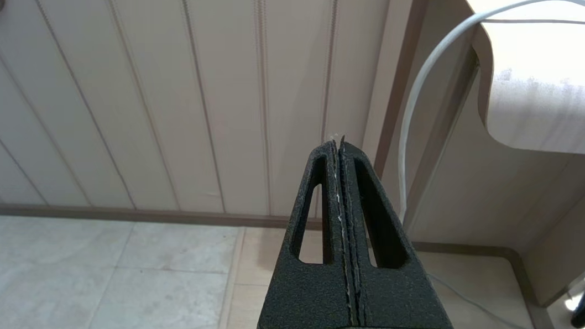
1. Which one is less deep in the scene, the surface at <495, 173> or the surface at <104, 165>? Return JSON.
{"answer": "surface at <495, 173>"}
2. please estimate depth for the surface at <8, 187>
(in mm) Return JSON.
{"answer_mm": 891}
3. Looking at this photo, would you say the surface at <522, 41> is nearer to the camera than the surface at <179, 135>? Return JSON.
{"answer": true}
